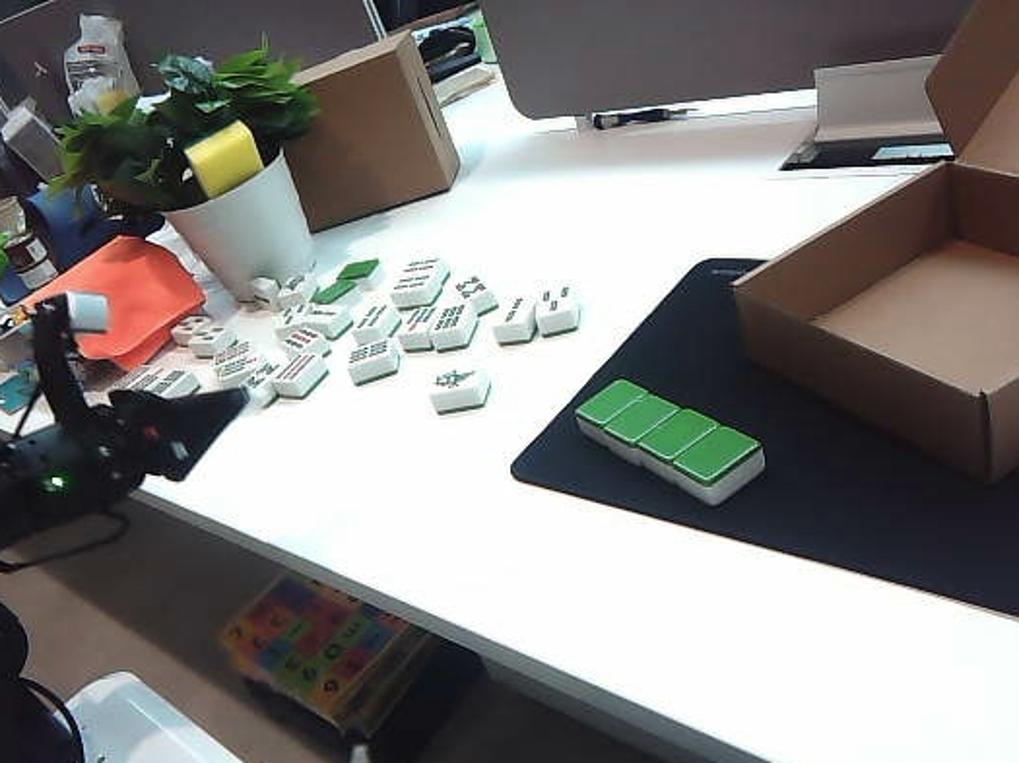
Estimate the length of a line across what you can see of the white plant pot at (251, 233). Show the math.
Actual span ≈ 13.4 cm
Edge pixels: (203, 259), (301, 208)
Span in the image = √((301 − 203)² + (259 − 208)²) = 110 px
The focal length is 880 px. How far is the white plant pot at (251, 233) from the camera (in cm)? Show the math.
Distance = focal length × actual span ÷ span in the image = 880 × 13.4 ÷ 110 = 107.2 cm
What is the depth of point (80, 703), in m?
0.634
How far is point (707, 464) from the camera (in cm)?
52.7
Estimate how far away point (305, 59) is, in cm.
138.2
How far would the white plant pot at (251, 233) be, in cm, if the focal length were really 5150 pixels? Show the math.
Distance = focal length × actual span ÷ span in the image = 5150 × 13.4 ÷ 110 = 627.4 cm
